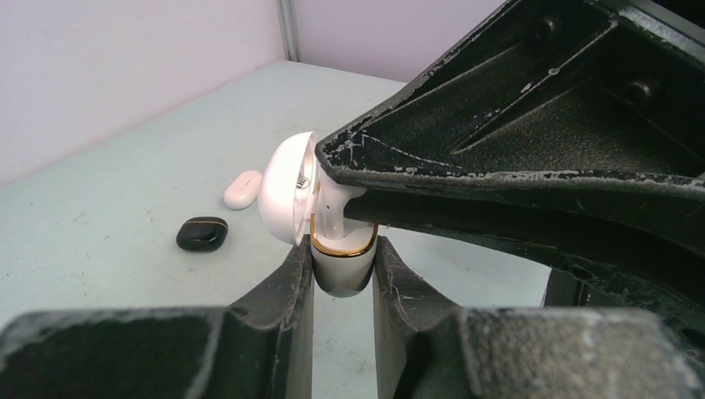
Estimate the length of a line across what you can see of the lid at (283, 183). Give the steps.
True span ~ 1.7 cm
Opposite edges: (261, 179), (314, 190)
Span in the image = sqrt((314 - 261)**2 + (190 - 179)**2) = 54 px
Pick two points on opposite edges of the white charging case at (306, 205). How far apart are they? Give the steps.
True span ~ 5.4 cm
Opposite edges: (272, 155), (363, 288)
Span in the image = sqrt((363 - 272)**2 + (288 - 155)**2) = 161 px
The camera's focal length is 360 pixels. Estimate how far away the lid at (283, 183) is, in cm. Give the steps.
Distance = focal length * true span / span in the image = 360 * 1.7 / 54 = 11.3 cm
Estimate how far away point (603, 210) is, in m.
0.080
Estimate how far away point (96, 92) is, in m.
0.585
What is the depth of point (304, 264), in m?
0.109
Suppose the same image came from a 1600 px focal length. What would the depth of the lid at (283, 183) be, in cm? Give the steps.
Distance = focal length * true span / span in the image = 1600 * 1.7 / 54 = 50.4 cm
